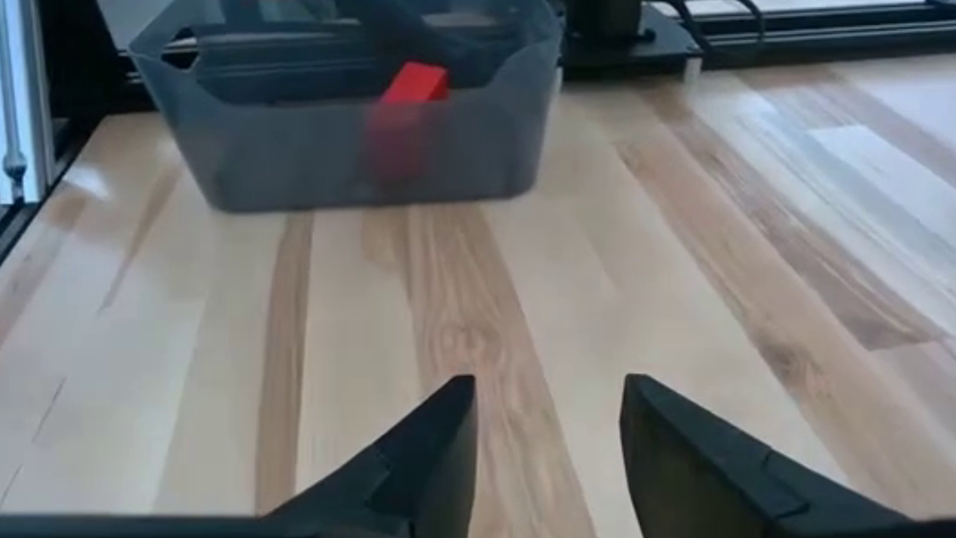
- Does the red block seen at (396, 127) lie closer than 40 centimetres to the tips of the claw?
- Yes
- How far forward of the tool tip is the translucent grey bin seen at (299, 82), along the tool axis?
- The translucent grey bin seen at (299, 82): 32.4 centimetres.
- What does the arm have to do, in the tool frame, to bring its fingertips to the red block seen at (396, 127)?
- Go 5.7 centimetres left, 3.6 centimetres up and 19.2 centimetres forward.
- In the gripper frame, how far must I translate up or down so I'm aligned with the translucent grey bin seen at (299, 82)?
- It's 5.6 centimetres up.
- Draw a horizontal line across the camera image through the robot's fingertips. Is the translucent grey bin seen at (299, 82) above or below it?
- The translucent grey bin seen at (299, 82) appears above the robot's fingertips in the camera image.
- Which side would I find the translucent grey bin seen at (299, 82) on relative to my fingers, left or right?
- Left!
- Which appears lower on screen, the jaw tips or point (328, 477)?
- In the picture, point (328, 477) appears lower than the jaw tips.
